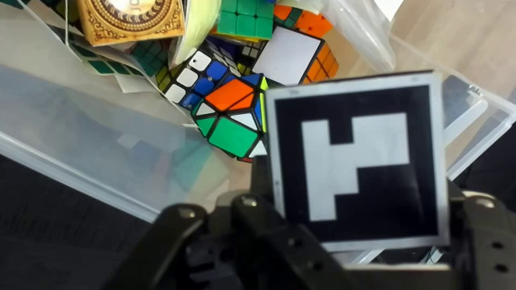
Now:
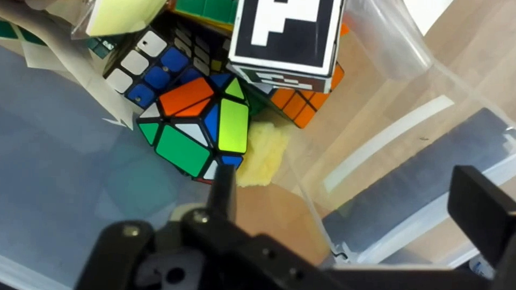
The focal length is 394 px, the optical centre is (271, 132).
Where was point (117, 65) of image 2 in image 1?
[174, 82]
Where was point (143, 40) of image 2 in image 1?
[193, 58]
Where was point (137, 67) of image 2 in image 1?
[189, 80]
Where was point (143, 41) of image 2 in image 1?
[193, 59]
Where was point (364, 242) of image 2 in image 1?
hidden
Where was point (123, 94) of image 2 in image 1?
[178, 104]
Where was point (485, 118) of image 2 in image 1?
[452, 82]
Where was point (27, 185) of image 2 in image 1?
[164, 176]
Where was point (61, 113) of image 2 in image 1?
[151, 124]
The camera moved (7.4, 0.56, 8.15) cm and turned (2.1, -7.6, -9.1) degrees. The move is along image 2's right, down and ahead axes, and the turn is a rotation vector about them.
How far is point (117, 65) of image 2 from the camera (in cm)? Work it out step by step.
In image 1: (174, 82)
Lens distortion: small
Without the rotation = (174, 82) rotated by (-2.1, 7.6, 9.1) degrees = (236, 87)
Shift in x = 236 - 117 = 119 px
Pixels from centre = 236 - 271 = -35 px
Depth = (focal length × move right - pixels from centre × move ahead) / shift = (394 × 7.4 - (-35) × 8.15) / 119 = (2915.6 - (-285.25)) / 119 = 3200.85 / 119 = 26.9 cm
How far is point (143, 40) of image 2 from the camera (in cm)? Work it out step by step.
In image 1: (193, 58)
Lens distortion: small
Without the rotation = (193, 58) rotated by (-2.1, 7.6, 9.1) degrees = (258, 67)
Shift in x = 258 - 143 = 115 px
Pixels from centre = 258 - 271 = -13 px
Depth = (focal length × move right - pixels from centre × move ahead) / shift = (394 × 7.4 - (-13) × 8.15) / 115 = (2915.6 - (-105.95)) / 115 = 3021.55 / 115 = 26.3 cm
